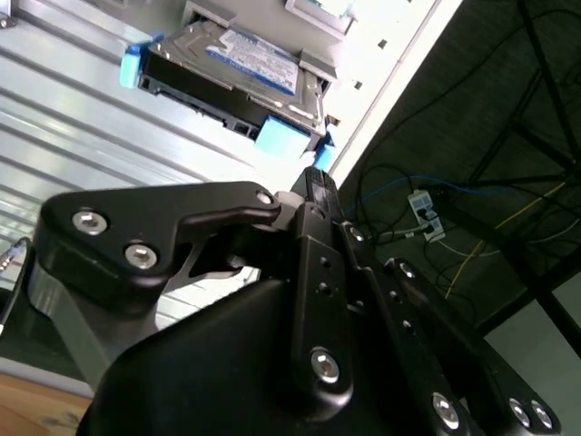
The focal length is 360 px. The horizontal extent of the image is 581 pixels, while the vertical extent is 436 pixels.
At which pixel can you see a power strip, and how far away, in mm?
[425, 210], 1345 mm

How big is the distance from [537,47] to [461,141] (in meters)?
0.329

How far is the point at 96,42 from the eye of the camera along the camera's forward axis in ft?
1.052

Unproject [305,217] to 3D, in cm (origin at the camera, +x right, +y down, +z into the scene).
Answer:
(0.5, 0.0, 11.6)

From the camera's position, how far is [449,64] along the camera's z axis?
108.2 centimetres

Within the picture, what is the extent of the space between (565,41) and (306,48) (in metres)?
1.135

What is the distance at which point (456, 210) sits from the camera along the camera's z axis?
1.319 metres

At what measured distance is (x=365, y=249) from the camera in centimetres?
11.9

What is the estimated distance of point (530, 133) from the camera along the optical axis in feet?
3.497

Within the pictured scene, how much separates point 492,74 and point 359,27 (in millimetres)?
1013

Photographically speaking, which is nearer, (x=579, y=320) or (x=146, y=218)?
(x=146, y=218)

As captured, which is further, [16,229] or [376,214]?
[376,214]

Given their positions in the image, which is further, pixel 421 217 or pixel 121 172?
pixel 421 217

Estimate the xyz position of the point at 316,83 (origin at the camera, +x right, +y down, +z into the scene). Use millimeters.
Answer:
(20, -101, 272)

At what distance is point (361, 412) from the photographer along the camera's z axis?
67 millimetres

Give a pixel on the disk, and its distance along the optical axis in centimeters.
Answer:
(227,78), 19.0 centimeters

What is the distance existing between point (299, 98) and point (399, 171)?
3.724 feet

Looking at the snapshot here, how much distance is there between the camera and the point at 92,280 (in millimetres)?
66

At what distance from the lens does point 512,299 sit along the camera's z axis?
1584mm
